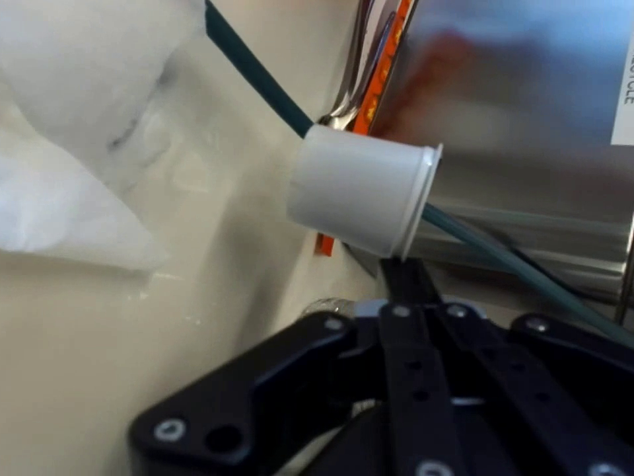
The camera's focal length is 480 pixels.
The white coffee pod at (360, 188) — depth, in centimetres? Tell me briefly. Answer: The depth is 16.0 cm.
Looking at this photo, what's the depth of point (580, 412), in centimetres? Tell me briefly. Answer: Roughly 8.2 cm from the viewpoint.
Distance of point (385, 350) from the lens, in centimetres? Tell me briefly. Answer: Around 10.3 cm.
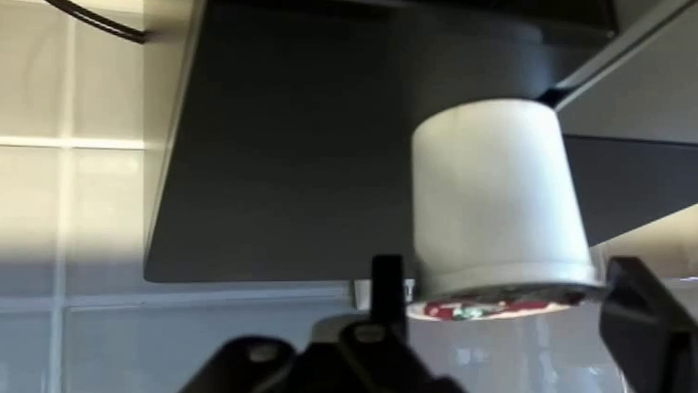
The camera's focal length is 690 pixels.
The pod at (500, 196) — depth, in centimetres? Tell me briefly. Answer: The depth is 14.7 cm.
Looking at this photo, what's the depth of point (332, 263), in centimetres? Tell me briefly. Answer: Roughly 30.6 cm from the viewpoint.
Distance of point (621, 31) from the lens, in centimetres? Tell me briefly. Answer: Around 13.9 cm.
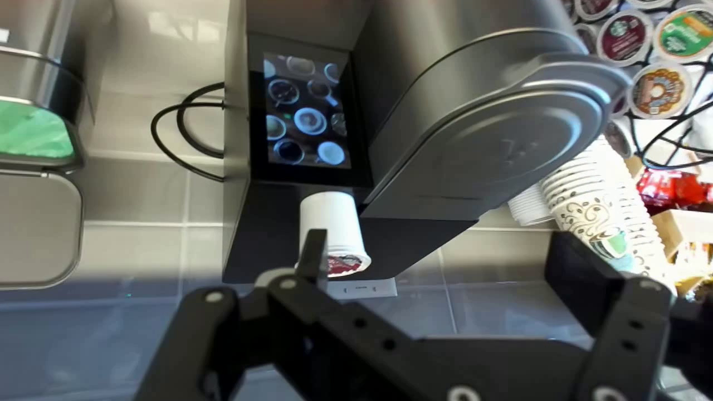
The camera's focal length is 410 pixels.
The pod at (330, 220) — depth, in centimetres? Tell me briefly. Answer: The depth is 25.6 cm.
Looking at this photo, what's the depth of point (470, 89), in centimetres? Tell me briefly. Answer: Roughly 20.1 cm from the viewpoint.
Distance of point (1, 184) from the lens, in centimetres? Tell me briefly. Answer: Around 38.1 cm.
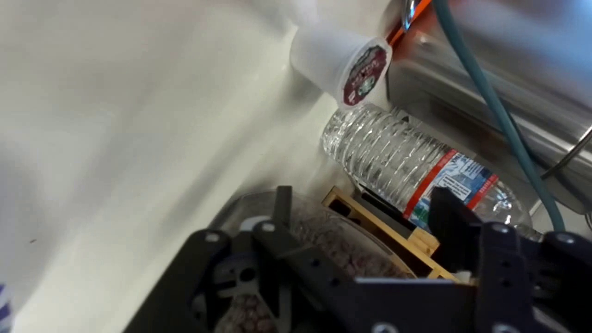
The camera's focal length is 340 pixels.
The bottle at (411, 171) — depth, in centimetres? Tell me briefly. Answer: The depth is 27.7 cm.
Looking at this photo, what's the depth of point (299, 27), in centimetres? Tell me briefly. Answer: Roughly 20.7 cm from the viewpoint.
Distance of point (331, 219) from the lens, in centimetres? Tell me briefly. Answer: Around 28.1 cm.
